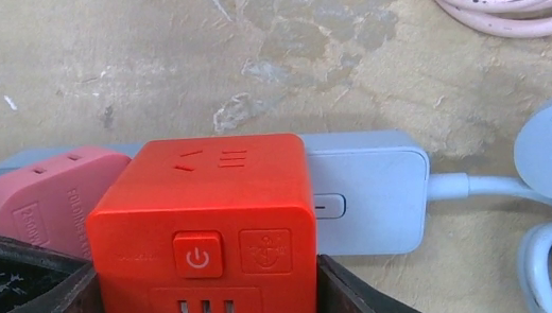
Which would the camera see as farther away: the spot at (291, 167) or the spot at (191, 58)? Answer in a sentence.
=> It's the spot at (191, 58).
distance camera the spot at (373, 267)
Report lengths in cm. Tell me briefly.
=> 20.3 centimeters.
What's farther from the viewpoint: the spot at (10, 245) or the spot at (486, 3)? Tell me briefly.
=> The spot at (486, 3), I'd say.
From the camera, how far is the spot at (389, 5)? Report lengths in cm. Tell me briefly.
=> 21.4 centimeters.
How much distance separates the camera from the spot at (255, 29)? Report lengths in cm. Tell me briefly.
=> Approximately 21.6 centimeters.
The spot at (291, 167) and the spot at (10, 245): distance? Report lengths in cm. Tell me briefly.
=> Around 8.0 centimeters, point to point.
